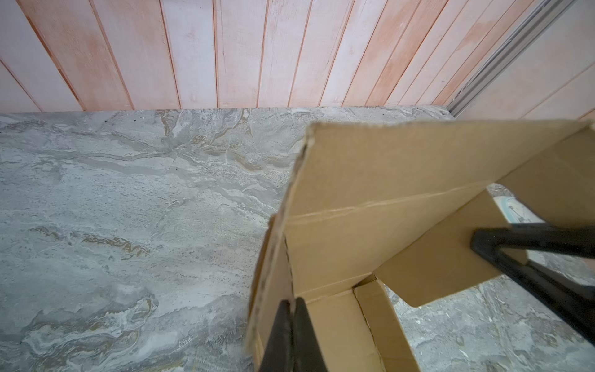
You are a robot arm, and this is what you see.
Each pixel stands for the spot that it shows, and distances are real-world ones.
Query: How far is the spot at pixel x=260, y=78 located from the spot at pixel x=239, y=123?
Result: 89 millimetres
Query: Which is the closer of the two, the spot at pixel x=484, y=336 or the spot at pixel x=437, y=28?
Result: the spot at pixel x=484, y=336
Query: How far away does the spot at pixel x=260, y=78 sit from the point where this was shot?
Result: 389 millimetres
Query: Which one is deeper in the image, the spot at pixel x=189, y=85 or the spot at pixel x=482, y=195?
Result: the spot at pixel x=189, y=85
